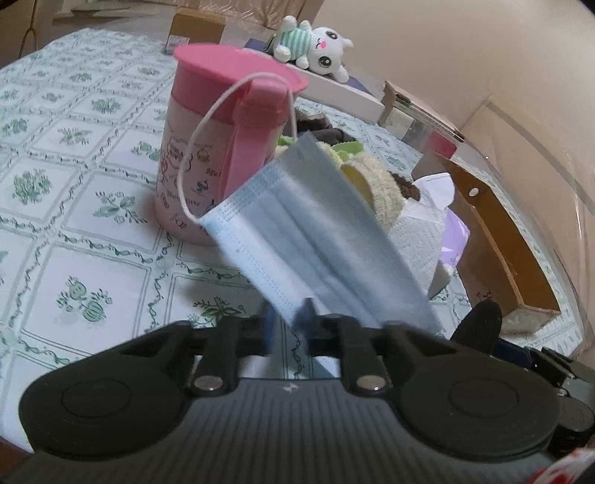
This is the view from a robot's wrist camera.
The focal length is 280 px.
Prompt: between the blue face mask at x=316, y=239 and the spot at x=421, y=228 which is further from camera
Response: The spot at x=421, y=228

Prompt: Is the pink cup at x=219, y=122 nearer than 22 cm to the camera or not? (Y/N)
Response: Y

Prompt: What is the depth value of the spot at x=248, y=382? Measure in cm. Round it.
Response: Approximately 6 cm

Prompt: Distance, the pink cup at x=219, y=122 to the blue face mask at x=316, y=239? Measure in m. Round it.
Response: Approximately 0.08 m

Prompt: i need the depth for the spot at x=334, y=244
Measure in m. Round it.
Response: Approximately 0.15 m

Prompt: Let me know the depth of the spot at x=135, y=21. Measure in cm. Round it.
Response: Approximately 65 cm

